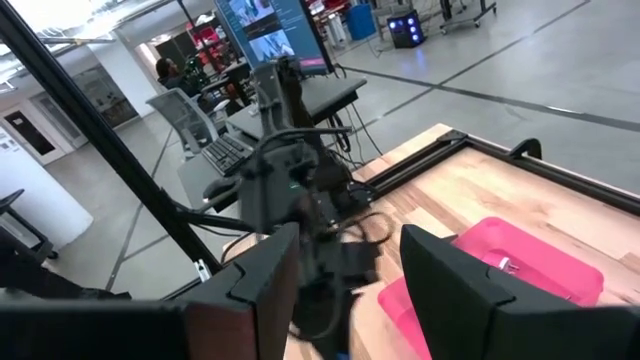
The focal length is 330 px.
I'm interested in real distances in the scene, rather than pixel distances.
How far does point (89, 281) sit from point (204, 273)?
122.38 inches

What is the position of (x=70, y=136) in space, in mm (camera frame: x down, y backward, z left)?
(-786, -5582, 4308)

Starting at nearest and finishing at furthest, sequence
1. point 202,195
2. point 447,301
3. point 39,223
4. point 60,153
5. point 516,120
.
point 447,301 → point 202,195 → point 516,120 → point 39,223 → point 60,153

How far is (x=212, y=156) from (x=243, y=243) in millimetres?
632

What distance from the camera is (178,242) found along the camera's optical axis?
731 millimetres

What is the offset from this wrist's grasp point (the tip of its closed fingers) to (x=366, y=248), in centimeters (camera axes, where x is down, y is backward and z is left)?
(5.6, -25.6, -4.1)

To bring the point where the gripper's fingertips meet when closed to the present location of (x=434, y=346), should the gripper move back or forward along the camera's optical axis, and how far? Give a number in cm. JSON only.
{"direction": "back", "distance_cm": 2.7}

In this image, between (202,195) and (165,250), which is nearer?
(202,195)

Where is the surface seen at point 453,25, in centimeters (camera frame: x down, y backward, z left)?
(-242.3, -502.4, -205.8)

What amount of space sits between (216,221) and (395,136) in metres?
2.593

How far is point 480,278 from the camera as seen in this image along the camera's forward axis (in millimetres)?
68

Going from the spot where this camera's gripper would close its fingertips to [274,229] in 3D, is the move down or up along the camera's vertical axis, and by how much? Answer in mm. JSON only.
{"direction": "down", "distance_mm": 30}

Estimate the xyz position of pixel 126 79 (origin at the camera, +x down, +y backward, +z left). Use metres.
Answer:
(-1.672, -5.287, 3.162)

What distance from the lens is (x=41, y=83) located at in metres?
0.550

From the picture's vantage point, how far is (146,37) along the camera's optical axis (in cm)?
510.4

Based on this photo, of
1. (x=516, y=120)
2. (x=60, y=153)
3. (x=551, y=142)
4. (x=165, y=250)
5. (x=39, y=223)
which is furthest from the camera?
(x=60, y=153)

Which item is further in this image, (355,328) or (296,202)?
(355,328)

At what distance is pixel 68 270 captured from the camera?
3468mm

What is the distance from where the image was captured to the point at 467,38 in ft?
14.816

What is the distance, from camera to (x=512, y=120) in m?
2.560

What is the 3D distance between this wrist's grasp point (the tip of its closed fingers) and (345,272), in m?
0.278

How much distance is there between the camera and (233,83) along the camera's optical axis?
3.432 m

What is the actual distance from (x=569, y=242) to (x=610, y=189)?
0.140 metres

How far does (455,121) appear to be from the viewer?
289.6 cm

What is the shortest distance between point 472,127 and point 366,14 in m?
4.393

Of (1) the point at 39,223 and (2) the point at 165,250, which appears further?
(1) the point at 39,223

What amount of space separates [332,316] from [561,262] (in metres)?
0.366
